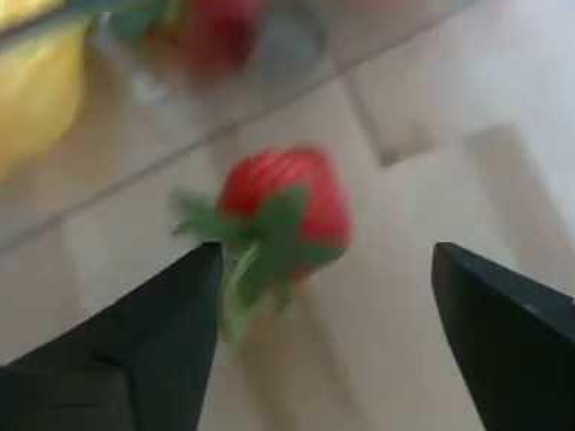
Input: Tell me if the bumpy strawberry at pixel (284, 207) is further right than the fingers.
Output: No.
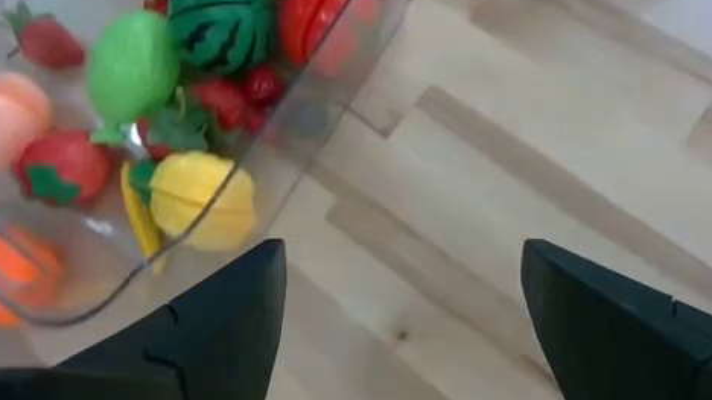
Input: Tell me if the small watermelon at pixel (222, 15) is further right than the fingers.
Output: No.
